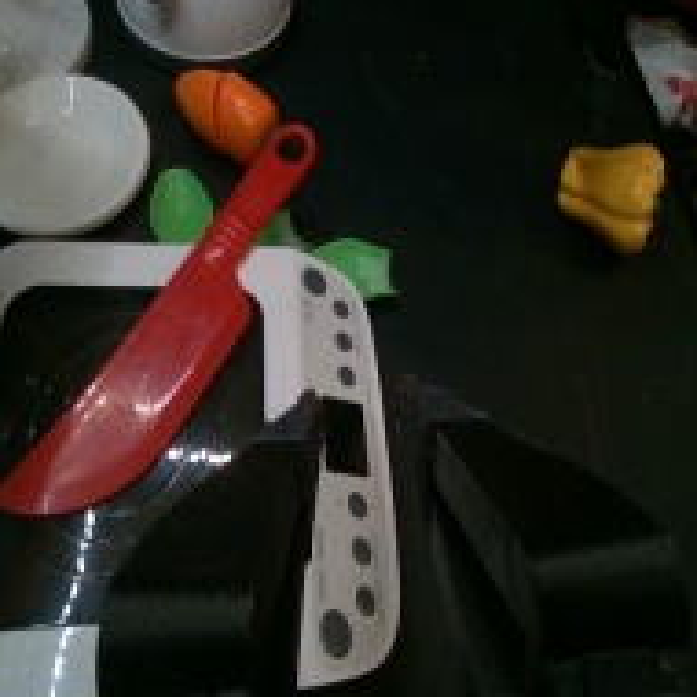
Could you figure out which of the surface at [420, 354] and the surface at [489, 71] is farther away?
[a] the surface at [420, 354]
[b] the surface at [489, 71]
b
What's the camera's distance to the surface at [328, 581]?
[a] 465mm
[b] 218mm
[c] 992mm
b
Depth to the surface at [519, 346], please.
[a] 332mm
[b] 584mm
a
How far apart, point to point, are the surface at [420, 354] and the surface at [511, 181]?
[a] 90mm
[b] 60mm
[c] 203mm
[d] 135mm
d
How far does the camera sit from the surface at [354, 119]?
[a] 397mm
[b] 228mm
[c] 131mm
a
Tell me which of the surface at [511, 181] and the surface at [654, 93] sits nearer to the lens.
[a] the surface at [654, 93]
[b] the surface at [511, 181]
b
